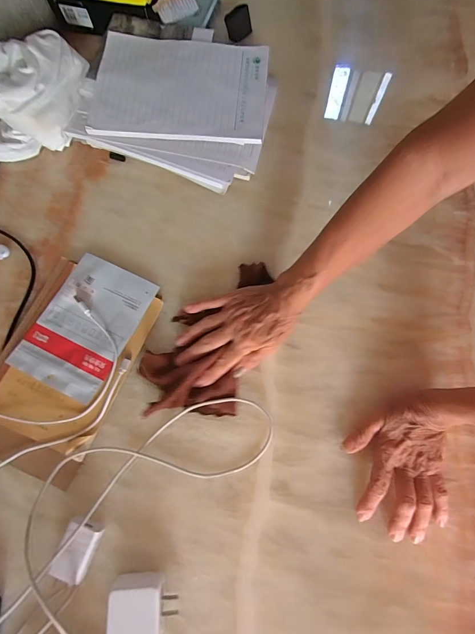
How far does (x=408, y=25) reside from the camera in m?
0.57

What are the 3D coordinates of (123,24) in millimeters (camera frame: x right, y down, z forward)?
(-187, -483, 502)

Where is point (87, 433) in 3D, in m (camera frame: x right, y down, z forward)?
(-0.174, 0.134, 0.385)

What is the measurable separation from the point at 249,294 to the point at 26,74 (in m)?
0.45

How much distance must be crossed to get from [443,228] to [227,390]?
1.275 feet

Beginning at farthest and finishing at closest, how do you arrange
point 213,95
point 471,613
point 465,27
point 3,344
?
point 465,27, point 213,95, point 3,344, point 471,613

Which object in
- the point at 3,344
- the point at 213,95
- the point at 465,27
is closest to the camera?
the point at 3,344

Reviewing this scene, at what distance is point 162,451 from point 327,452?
0.630ft

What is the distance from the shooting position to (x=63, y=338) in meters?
0.41

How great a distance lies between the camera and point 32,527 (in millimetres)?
362

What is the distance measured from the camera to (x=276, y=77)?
523mm

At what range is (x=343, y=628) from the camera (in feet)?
1.11

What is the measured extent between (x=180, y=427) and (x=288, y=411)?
5.16 inches

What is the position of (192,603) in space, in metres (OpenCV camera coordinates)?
(-0.045, 0.292, 0.347)

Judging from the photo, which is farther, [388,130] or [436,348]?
[388,130]

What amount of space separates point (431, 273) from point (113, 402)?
0.45m

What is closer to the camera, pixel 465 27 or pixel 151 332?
pixel 151 332

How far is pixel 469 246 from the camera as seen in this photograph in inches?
17.66

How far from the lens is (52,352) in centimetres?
40.7

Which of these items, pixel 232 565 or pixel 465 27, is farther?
pixel 465 27

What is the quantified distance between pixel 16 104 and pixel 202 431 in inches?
20.34

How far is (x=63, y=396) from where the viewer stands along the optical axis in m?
0.40

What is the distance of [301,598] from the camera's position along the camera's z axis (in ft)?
1.14
